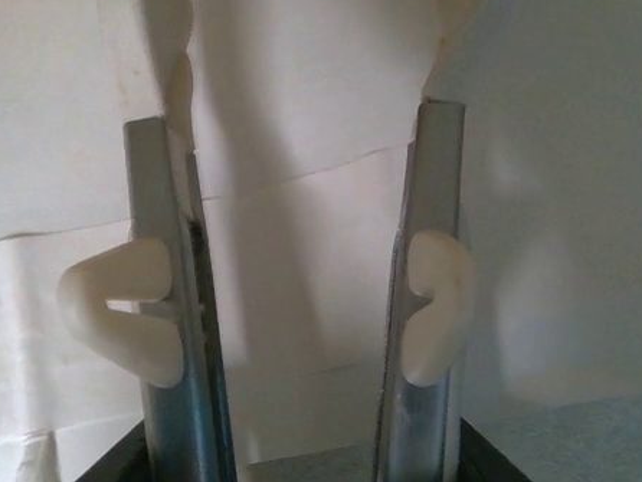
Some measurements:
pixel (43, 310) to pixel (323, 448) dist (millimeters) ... 68
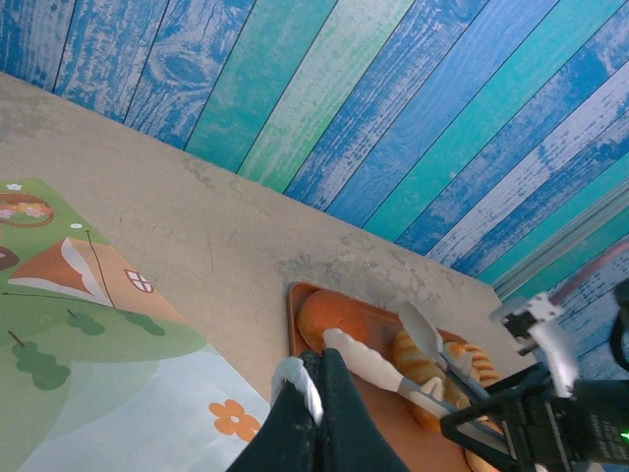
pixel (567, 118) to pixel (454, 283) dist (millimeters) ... 387
